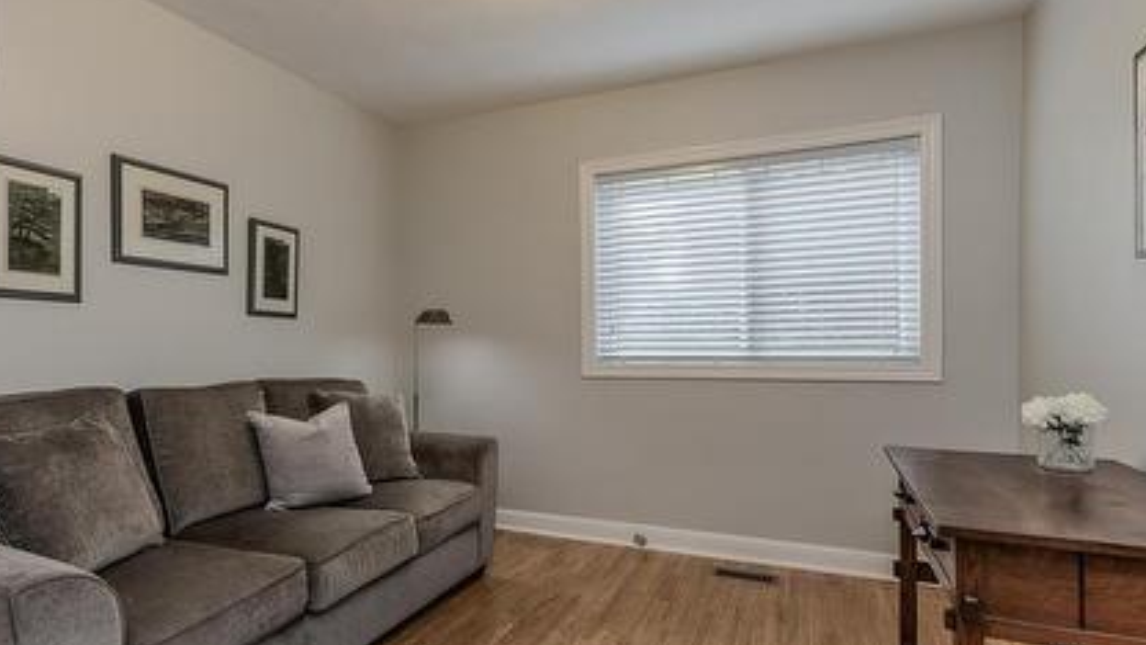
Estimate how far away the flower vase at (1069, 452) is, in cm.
168.8
